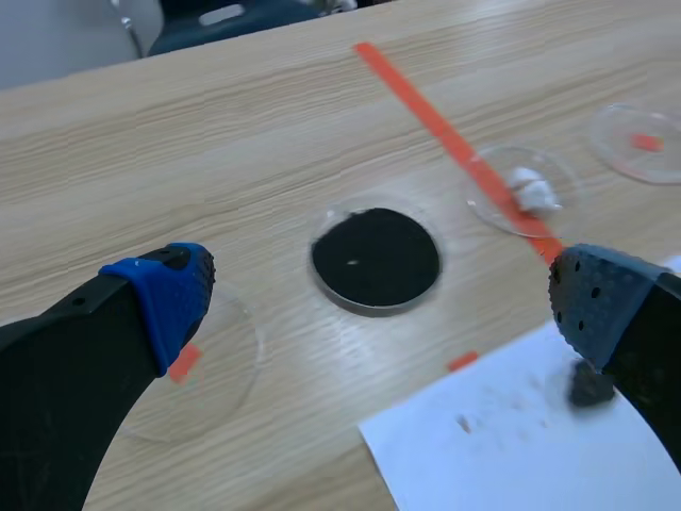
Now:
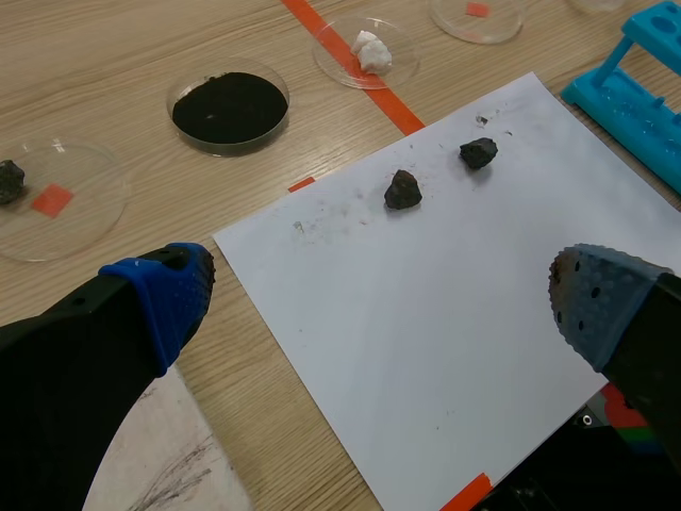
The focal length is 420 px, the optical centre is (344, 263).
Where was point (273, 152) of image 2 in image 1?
[426, 314]
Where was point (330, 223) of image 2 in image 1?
[500, 420]
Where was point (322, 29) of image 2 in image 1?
[472, 159]
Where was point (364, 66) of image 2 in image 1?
[525, 209]
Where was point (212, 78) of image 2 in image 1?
[354, 213]
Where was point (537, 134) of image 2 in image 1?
out of view
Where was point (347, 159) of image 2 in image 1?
[514, 329]
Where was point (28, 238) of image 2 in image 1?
[149, 408]
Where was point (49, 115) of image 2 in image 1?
hidden
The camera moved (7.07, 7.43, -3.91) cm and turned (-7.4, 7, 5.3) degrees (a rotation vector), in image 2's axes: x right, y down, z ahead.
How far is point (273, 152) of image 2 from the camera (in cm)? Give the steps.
Same point in image 1: (426, 314)
Lens distortion: small
With the camera's turn undone = (426, 314) rotated by (7.4, -7, -5.3) degrees = (375, 254)
Disparity in x = 375 − 273 = 102 px
Pixels from centre = 375 − 344 = 31 px
Depth = (focal length × move right − pixels from centre × move ahead) / disparity = (420 × 7.07 − 31 × (-3.91)) / 102 = (2969.4 − (-121.21)) / 102 = 3090.61 / 102 = 30.3 cm
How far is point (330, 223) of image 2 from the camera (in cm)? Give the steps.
Same point in image 1: (500, 420)
Lens distortion: small
With the camera's turn undone = (500, 420) rotated by (7.4, -7, -5.3) degrees = (450, 345)
Disparity in y = 345 − 223 = 122 px
Pixels from centre = 345 − 263 = 82 px
Depth = (focal length × move down − pixels from centre × move ahead) / disparity = (420 × 7.43 − 82 × (-3.91)) / 122 = (3120.6 − (-320.62)) / 122 = 3441.22 / 122 = 28.2 cm
